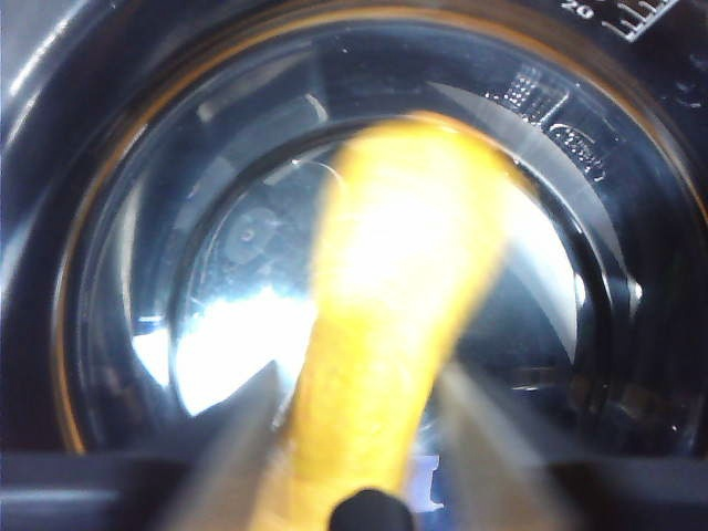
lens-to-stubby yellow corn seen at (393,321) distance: 0.118 m.
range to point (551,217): 0.171 m.
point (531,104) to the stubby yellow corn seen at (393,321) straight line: 0.081 m.
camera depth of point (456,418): 0.091 m.
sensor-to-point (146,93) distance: 0.128 m.
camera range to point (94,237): 0.137 m.
